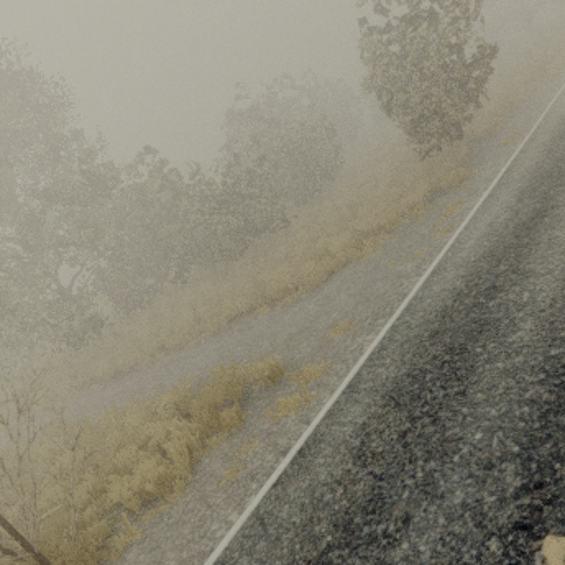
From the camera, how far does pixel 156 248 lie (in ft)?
82.2

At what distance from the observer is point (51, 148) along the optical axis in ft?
68.7

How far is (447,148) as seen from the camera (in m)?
20.3

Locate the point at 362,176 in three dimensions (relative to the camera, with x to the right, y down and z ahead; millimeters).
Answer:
(3716, -4862, 24602)

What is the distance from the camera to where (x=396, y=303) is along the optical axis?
390 inches

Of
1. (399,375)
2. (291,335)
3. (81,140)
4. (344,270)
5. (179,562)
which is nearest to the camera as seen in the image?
(179,562)

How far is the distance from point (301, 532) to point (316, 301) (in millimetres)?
7962

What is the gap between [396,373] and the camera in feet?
23.6

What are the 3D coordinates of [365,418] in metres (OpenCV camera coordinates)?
(1.06, 1.74, 6.61)

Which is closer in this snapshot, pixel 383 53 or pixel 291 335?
pixel 291 335

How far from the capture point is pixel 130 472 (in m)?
9.67

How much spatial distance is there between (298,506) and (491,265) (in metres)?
5.17

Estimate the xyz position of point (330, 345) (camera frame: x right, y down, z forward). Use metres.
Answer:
(0.92, 1.21, 9.86)

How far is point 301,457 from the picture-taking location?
6663 mm

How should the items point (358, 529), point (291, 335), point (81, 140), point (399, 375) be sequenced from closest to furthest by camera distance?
point (358, 529) → point (399, 375) → point (291, 335) → point (81, 140)

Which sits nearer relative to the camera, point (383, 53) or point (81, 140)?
point (383, 53)

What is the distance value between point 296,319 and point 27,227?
13.4 metres

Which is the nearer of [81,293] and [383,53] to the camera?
[383,53]

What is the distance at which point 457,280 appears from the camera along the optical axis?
8895mm

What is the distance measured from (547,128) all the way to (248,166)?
39.9ft

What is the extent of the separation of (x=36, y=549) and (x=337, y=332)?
602 cm

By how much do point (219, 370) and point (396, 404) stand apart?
4157 millimetres

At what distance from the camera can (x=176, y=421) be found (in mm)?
10119
